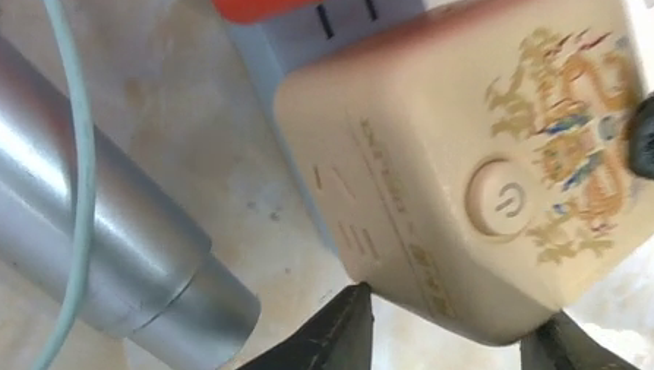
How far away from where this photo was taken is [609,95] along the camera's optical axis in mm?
111

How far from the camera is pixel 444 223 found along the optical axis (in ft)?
0.332

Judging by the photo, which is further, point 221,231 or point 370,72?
point 221,231

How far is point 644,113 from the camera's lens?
0.111 m

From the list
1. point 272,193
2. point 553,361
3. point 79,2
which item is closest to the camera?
point 553,361

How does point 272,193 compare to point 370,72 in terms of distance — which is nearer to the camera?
point 370,72

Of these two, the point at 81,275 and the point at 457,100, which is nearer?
the point at 457,100

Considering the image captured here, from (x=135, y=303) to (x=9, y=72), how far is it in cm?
4.9

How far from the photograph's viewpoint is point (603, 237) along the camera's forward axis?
0.113 m

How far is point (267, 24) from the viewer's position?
137 mm

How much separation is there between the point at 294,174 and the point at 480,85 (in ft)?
0.285

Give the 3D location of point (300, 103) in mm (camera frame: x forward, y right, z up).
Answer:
(124, -4, 15)

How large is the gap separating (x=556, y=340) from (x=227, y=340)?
78 millimetres

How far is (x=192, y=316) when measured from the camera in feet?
0.473

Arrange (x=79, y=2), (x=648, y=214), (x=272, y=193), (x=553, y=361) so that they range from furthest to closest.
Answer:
(x=272, y=193) > (x=79, y=2) > (x=648, y=214) > (x=553, y=361)

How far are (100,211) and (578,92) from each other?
0.094 m

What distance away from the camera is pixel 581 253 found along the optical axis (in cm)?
11.1

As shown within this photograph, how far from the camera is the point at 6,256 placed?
134 mm

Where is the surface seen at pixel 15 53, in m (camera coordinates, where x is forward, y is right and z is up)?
(0.129, -0.056, 0.024)

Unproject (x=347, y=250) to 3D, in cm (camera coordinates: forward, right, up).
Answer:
(13.4, 0.5, -1.4)

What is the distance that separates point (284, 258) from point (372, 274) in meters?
0.054

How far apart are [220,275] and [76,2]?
70 millimetres

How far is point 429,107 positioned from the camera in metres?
0.098
